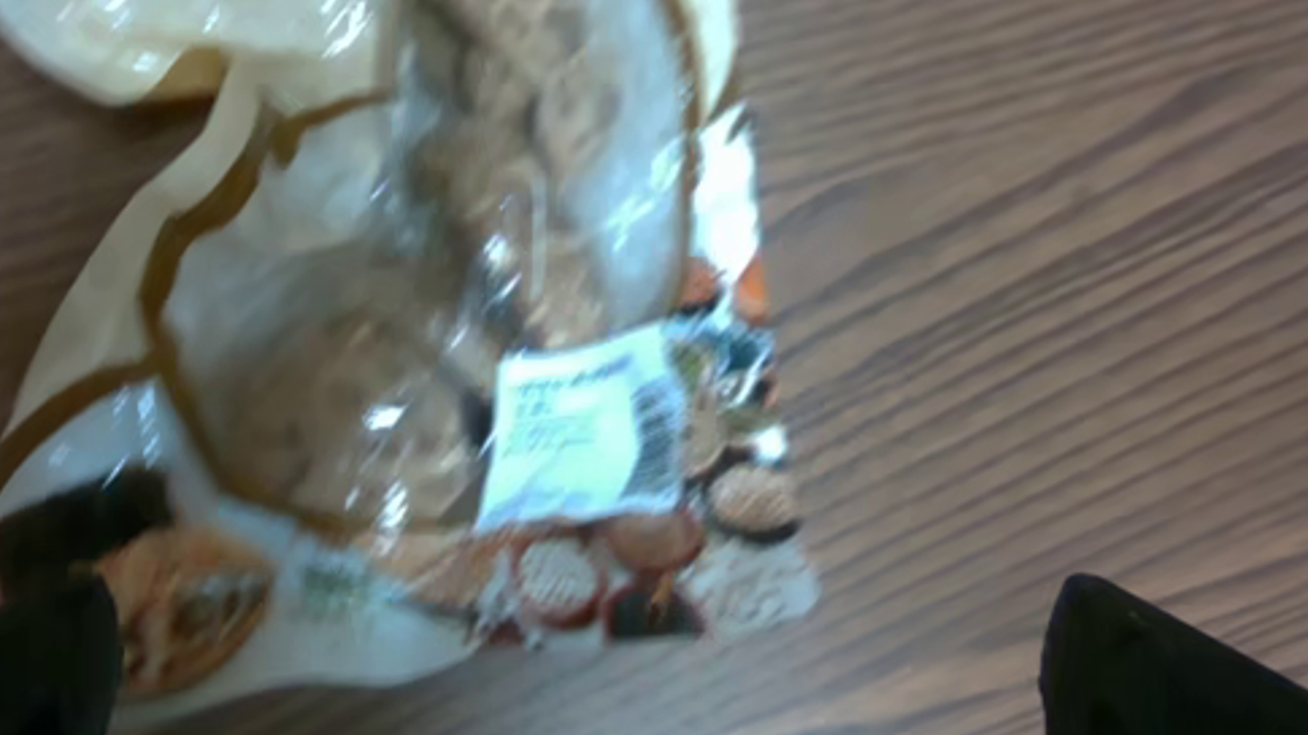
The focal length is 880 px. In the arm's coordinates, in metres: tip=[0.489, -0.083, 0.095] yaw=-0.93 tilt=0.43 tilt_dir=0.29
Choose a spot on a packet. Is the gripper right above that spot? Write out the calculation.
Packet: pixel (393, 441)
Going straight down, the gripper lands at: (508, 485)
Error right in the picture ≈ -0.020 m
Error up in the picture ≈ 0.009 m
Picture right, in the arm's axes = (cos(yaw), sin(yaw)) = (cos(-0.93), sin(-0.93)) = (0.598, -0.802)
Picture up, in the arm's axes = (-sin(yaw), cos(yaw)) = (0.802, 0.598)
Move = error right · picture right + error up · picture up = -0.020 · (0.598, -0.802) + 0.009 · (0.802, 0.598) = (-0.005, 0.021) m
New position = tip + move = (0.489, -0.083) + (-0.005, 0.021) = (0.484, -0.062) m
Distance to move = √((-0.005)² + 0.021²) = 0.022 m
Lined up (within 0.02 m)? 0.022 ≥ 0.02, so no
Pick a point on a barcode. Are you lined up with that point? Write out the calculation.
Barcode: pixel (658, 406)
Going straight down, the gripper lands at: (508, 485)
Error right in the picture ≈ 0.031 m
Error up in the picture ≈ 0.011 m
Picture right, in the arm's axes = (cos(yaw), sin(yaw)) = (cos(-0.93), sin(-0.93)) = (0.598, -0.802)
Picture up, in the arm's axes = (-sin(yaw), cos(yaw)) = (0.802, 0.598)
Move = error right · picture right + error up · picture up = 0.031 · (0.598, -0.802) + 0.011 · (0.802, 0.598) = (0.027, -0.018) m
New position = tip + move = (0.489, -0.083) + (0.027, -0.018) = (0.516, -0.101) m
Distance to move = √(0.027² + (-0.018)²) = 0.032 m
Lined up (within 0.02 m)? 0.032 ≥ 0.02, so no
